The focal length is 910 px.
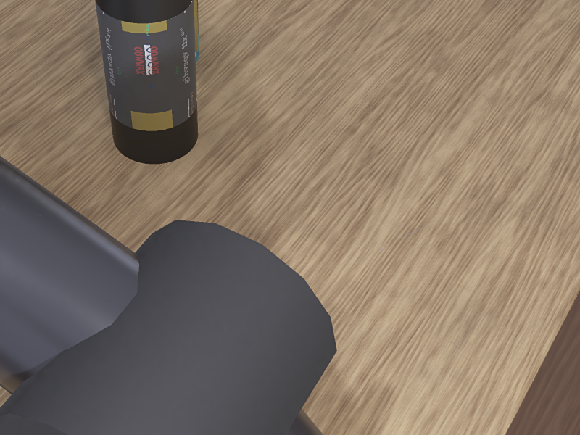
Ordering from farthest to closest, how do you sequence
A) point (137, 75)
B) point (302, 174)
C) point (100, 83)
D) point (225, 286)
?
point (100, 83)
point (302, 174)
point (137, 75)
point (225, 286)

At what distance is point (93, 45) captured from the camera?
89.9 cm

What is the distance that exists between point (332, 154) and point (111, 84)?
20.3 cm

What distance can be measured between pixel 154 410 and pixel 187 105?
492 mm

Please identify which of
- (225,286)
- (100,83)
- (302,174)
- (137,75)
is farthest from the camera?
(100,83)

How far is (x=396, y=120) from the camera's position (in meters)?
0.849

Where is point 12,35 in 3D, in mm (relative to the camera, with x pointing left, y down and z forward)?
(274, -180, 902)

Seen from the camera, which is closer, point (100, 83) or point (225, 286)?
point (225, 286)

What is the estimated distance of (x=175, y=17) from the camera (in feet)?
2.269

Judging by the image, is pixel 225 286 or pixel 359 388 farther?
pixel 359 388

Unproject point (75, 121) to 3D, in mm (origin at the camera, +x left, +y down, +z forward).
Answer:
(194, -87, 826)

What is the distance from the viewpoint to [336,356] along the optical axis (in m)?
0.676

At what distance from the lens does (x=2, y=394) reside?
0.641 m

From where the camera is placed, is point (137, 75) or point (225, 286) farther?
point (137, 75)

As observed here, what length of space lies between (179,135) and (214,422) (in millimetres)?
495

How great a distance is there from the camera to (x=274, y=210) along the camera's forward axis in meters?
0.768

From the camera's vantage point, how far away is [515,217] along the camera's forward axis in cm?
77.7

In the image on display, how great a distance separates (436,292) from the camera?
72.0 centimetres

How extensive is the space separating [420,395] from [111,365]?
1.271 feet

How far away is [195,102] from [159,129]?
41 mm

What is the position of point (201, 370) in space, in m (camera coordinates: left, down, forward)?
(0.031, 0.053, 0.316)

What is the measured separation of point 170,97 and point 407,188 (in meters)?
0.217

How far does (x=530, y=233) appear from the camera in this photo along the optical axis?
0.766m
